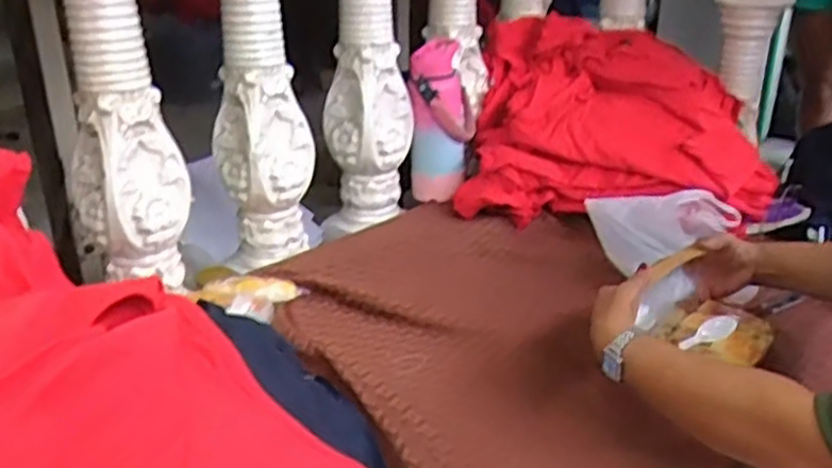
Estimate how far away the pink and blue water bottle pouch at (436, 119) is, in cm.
129.6
